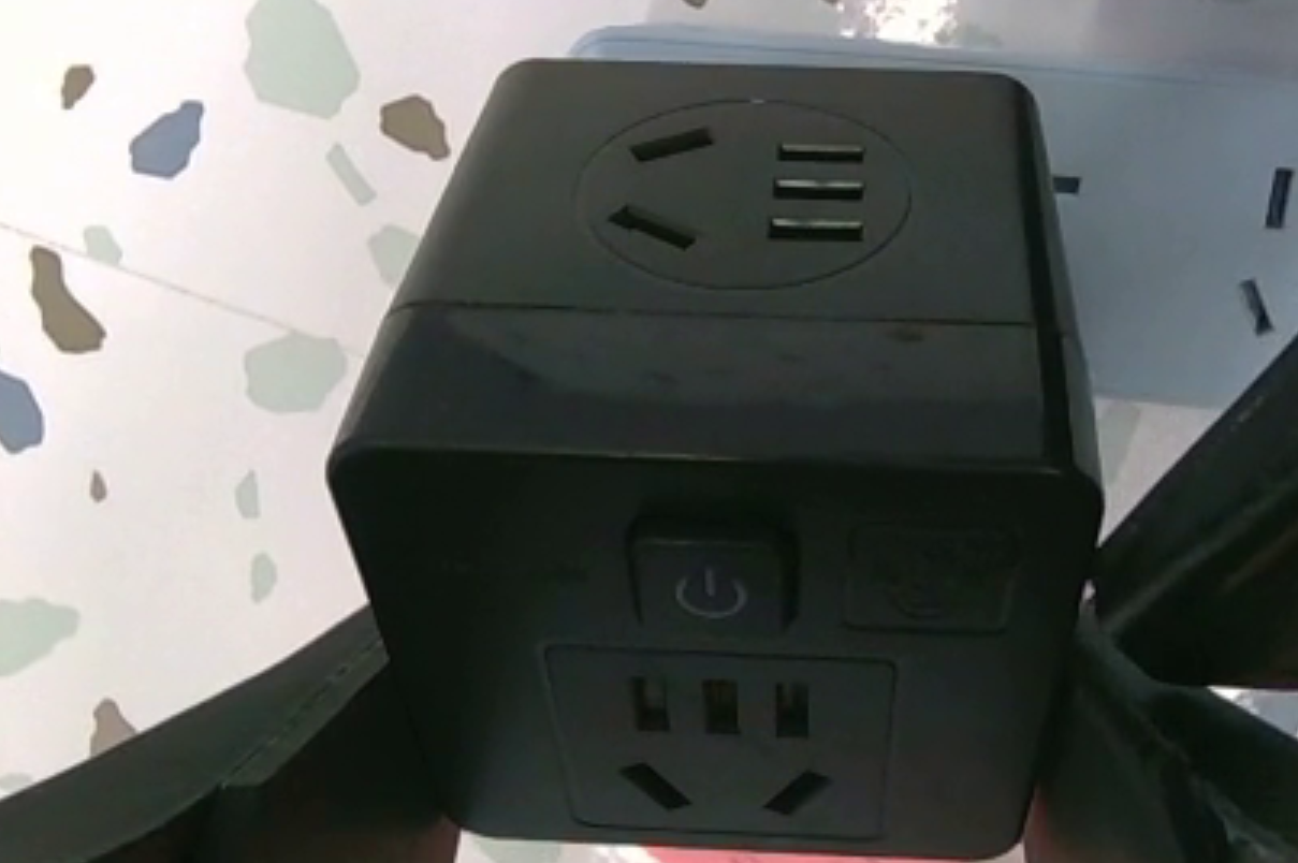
The black cube adapter has a width of 5.3 centimeters.
The length of the black cube adapter is about 7.5 centimeters.
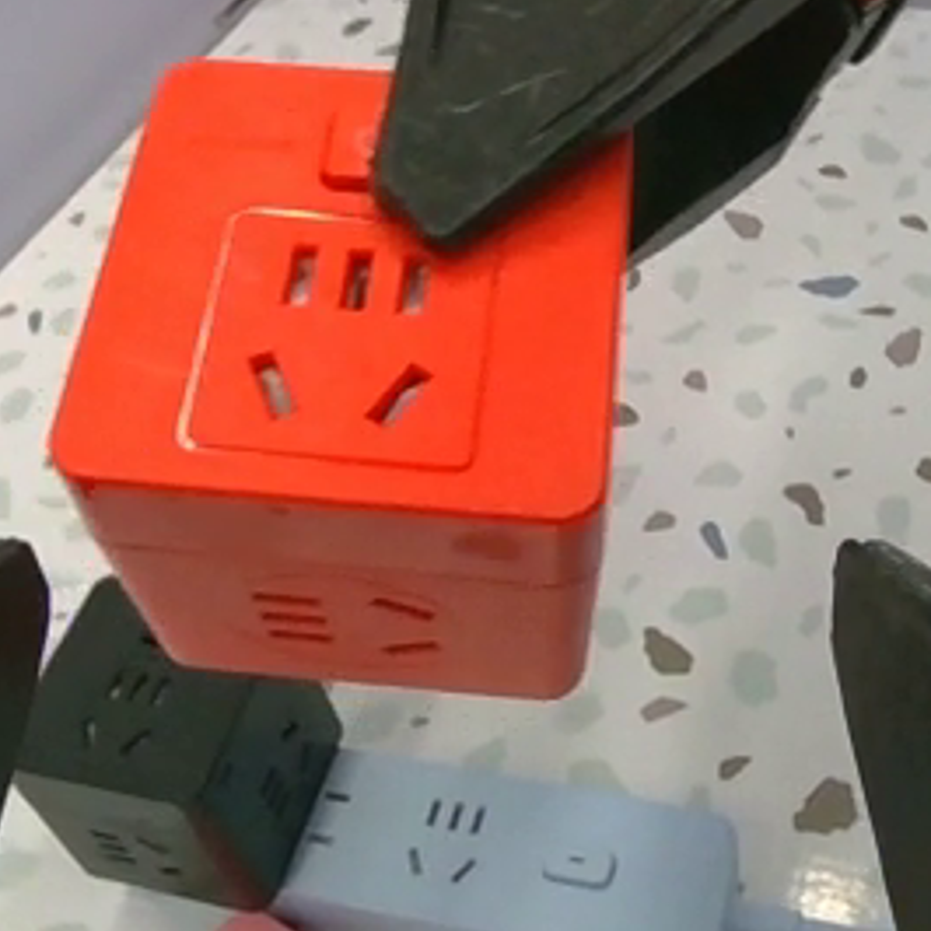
The red plastic cube socket seen at (334, 432) has a width of 5.8 centimeters.
